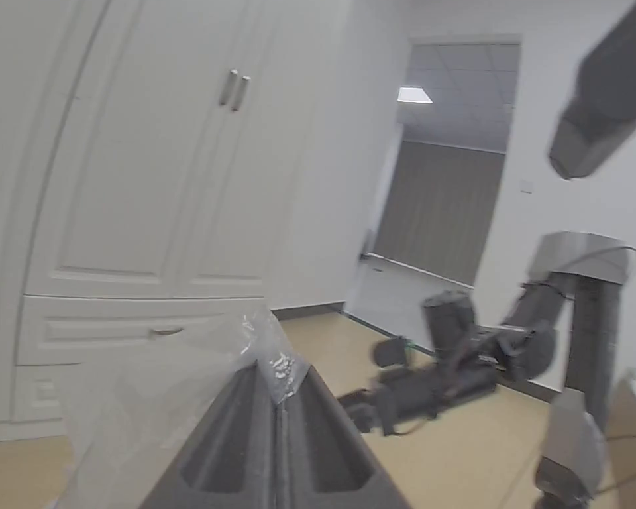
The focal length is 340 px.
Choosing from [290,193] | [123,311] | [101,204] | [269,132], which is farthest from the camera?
[290,193]

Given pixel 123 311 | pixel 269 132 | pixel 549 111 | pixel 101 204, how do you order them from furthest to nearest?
1. pixel 549 111
2. pixel 269 132
3. pixel 123 311
4. pixel 101 204

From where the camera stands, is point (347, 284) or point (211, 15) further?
point (347, 284)

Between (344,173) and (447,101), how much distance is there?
357.0 centimetres

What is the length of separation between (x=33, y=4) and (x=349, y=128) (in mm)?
2083

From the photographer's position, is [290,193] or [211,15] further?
[290,193]

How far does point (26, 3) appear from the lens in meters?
0.38

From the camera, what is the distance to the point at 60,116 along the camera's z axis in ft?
1.73

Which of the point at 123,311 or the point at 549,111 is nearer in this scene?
the point at 123,311

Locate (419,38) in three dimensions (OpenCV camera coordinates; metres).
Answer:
(0.932, -1.811, 2.562)

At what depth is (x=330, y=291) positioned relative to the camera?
2.74m

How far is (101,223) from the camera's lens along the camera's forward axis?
684 millimetres

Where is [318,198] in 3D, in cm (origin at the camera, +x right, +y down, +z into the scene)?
(0.5, -36.5, 224.4)

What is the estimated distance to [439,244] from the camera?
617.7 centimetres

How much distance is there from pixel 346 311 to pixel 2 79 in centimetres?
287.3

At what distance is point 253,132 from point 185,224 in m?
0.33

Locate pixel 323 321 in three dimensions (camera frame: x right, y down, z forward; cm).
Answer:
(4.6, 50.0, 261.4)

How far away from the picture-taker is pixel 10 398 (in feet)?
2.03

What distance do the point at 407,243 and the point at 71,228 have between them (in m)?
5.86

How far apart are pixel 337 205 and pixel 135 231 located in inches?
71.17

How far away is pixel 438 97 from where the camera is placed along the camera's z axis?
481.4 cm

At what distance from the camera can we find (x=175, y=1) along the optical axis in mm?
613

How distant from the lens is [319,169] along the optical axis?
2.15 meters
